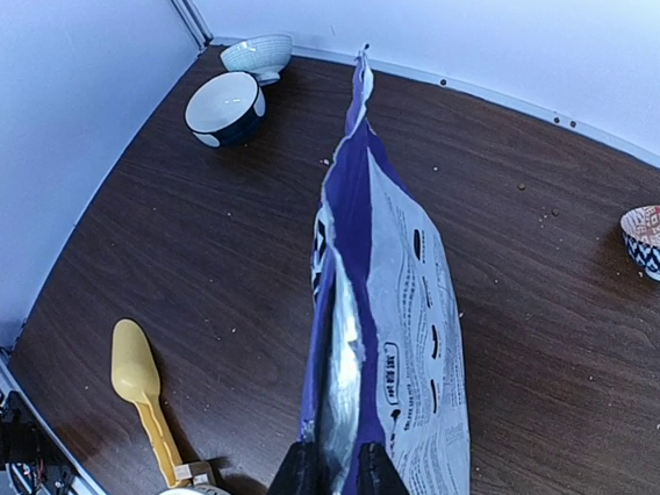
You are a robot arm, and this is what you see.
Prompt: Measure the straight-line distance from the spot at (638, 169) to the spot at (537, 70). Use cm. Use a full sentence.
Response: Going straight from the spot at (638, 169) to the spot at (537, 70) covers 18.7 centimetres.

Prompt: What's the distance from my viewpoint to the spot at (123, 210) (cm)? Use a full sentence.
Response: From the viewpoint of this photo, the spot at (123, 210) is 55.0 centimetres away.

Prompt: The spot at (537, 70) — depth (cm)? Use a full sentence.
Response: The spot at (537, 70) has a depth from the camera of 42.8 centimetres.

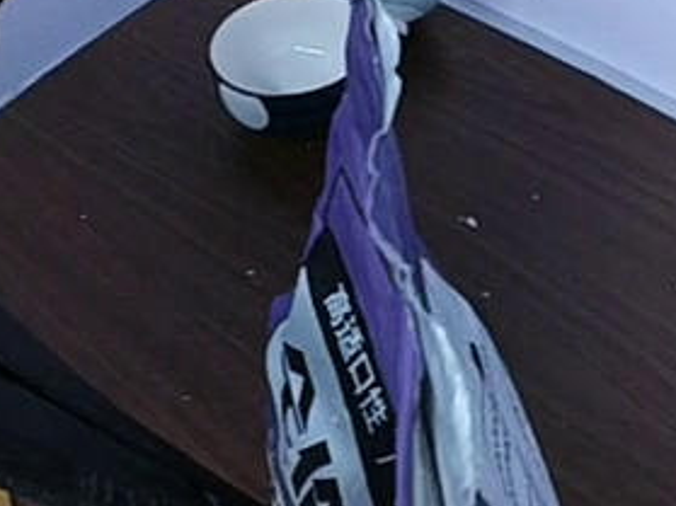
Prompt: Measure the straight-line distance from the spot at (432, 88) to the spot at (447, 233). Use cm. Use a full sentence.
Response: Going straight from the spot at (432, 88) to the spot at (447, 233) covers 13.6 centimetres.

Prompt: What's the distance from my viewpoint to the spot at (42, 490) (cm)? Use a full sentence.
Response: From the viewpoint of this photo, the spot at (42, 490) is 10.6 centimetres away.

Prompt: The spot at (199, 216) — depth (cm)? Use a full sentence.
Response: The spot at (199, 216) has a depth from the camera of 53.5 centimetres.

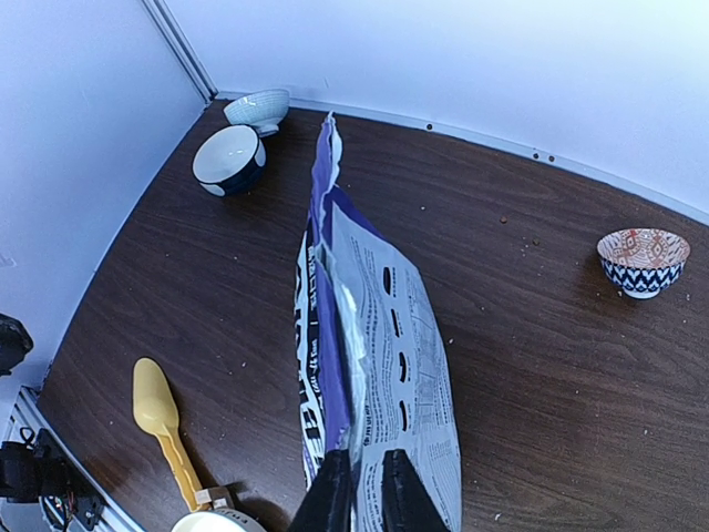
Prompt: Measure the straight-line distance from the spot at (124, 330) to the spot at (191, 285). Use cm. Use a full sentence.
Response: Going straight from the spot at (124, 330) to the spot at (191, 285) covers 13.9 centimetres.

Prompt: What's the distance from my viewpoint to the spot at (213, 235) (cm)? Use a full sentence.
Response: From the viewpoint of this photo, the spot at (213, 235) is 53.5 centimetres away.

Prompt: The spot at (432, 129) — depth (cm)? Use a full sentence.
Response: The spot at (432, 129) has a depth from the camera of 56.1 centimetres.

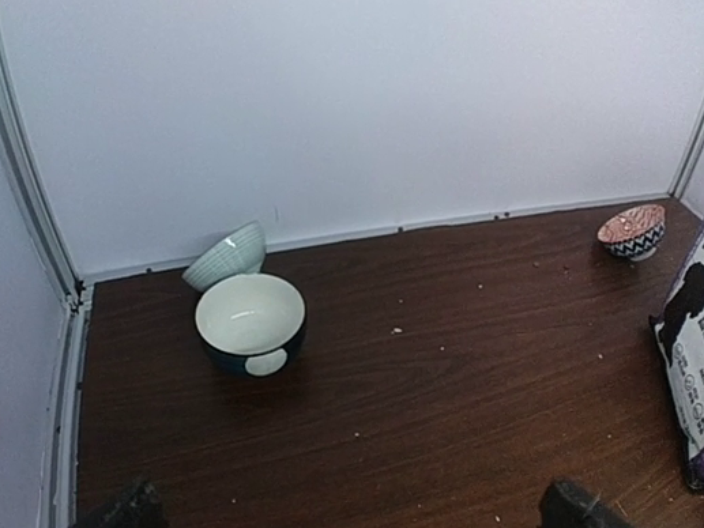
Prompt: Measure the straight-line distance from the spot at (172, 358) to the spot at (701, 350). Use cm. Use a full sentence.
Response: Going straight from the spot at (172, 358) to the spot at (701, 350) covers 57.2 centimetres.

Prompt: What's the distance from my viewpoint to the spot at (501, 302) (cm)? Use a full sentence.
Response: From the viewpoint of this photo, the spot at (501, 302) is 55.9 centimetres away.

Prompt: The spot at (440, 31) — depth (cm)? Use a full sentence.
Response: The spot at (440, 31) has a depth from the camera of 52.5 centimetres.

